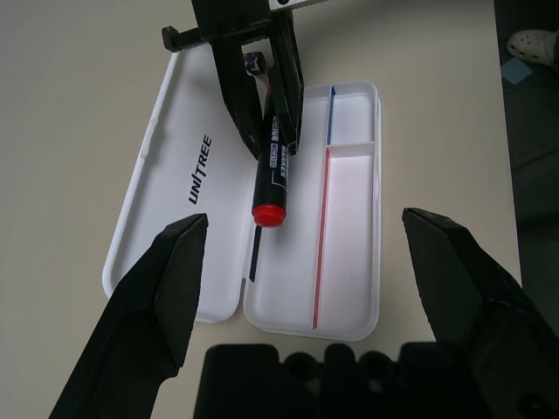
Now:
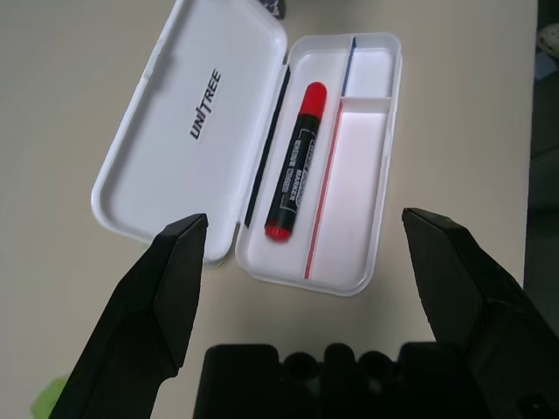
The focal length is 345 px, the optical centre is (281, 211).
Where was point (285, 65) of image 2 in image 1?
hidden
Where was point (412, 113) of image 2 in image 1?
[396, 152]
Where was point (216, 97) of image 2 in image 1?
[209, 161]
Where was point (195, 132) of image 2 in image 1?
[193, 197]
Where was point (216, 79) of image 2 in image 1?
[207, 144]
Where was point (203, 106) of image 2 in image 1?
[198, 171]
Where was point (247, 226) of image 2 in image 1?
[252, 280]
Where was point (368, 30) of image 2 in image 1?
[343, 79]
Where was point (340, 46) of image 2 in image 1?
[320, 95]
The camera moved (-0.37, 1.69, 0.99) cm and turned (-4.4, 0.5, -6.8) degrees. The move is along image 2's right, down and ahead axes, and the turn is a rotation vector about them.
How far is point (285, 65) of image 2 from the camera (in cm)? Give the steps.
Match in image 1: hidden, so can't triangulate
Depth ≈ 27.6 cm
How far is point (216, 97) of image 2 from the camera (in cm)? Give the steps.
Match in image 1: (209, 161)
Lens distortion: small
Without the rotation = (209, 161) rotated by (4.4, -0.5, 6.8) degrees = (213, 125)
Disparity in y = 125 - 97 = 28 px
Pixels from centre = 125 - 211 = -86 px
Depth = (focal length × move down - pixels from centre × move ahead) / disparity = (345 × 1.69 - (-86) × 0.99) / 28 = (583.05 - (-85.14)) / 28 = 668.19 / 28 = 23.9 cm
